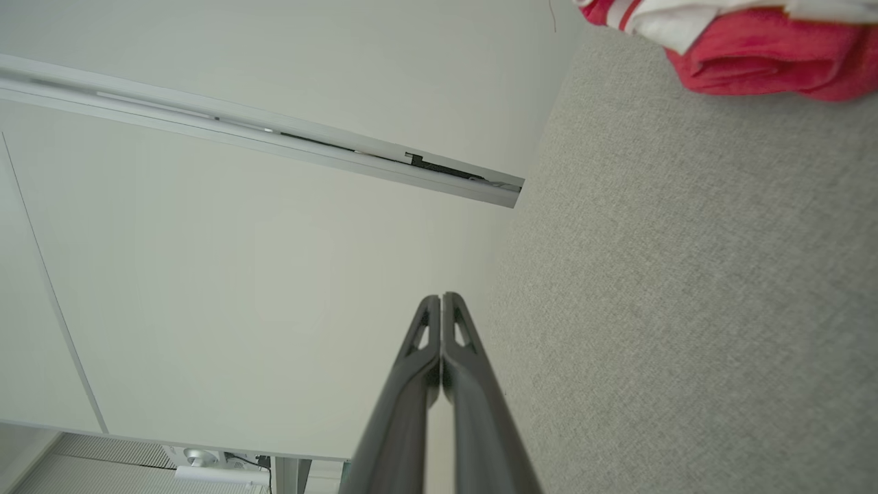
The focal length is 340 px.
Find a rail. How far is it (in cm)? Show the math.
Pixel: (274, 136)
Edges: (255, 149), (263, 111)
Apparent size = √((263 - 255)² + (149 - 111)²) = 39 px
True size ≈ 7.0 cm
Depth = focal length × true size / apparent size = 340 × 7.0 / 39 = 61.0 cm
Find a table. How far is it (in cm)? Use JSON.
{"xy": [686, 309], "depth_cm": 14.9}
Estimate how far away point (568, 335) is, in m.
0.225
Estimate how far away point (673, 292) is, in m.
0.157
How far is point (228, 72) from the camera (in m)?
0.575
